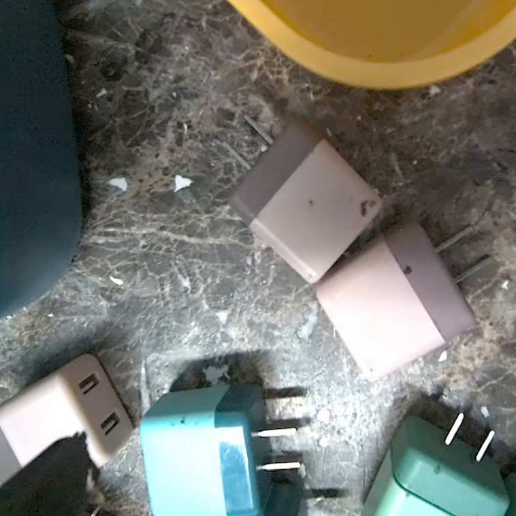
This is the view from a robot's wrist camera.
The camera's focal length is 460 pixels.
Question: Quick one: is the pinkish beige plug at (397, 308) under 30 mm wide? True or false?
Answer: false

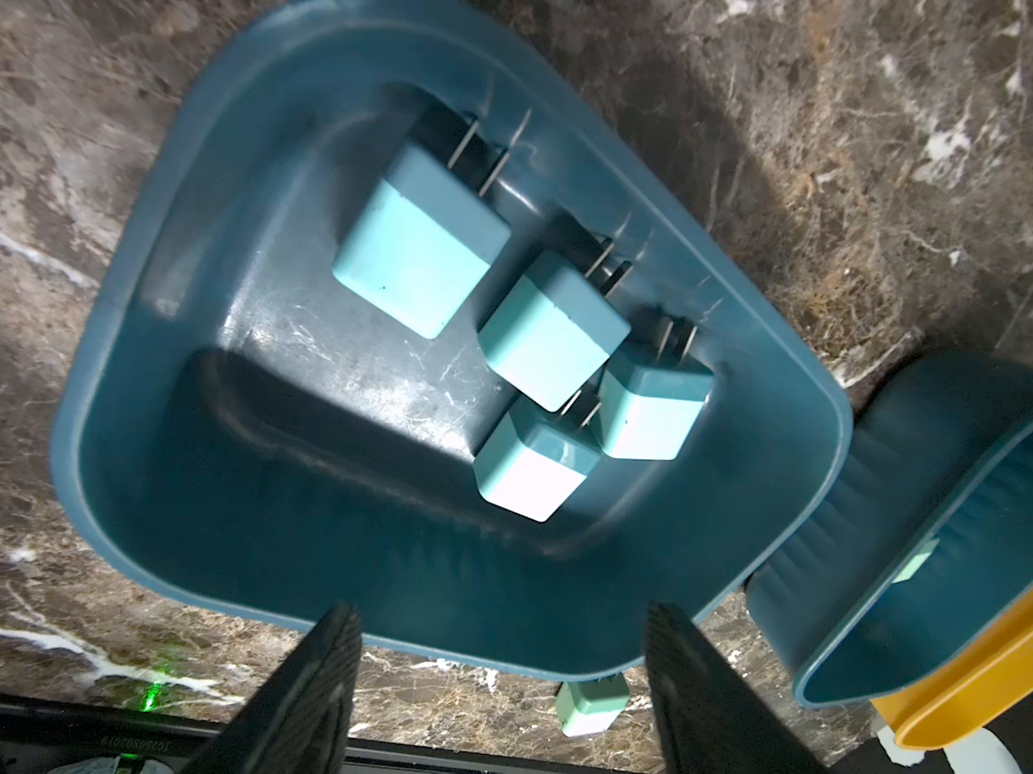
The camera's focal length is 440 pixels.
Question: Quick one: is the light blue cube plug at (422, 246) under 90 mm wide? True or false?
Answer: true

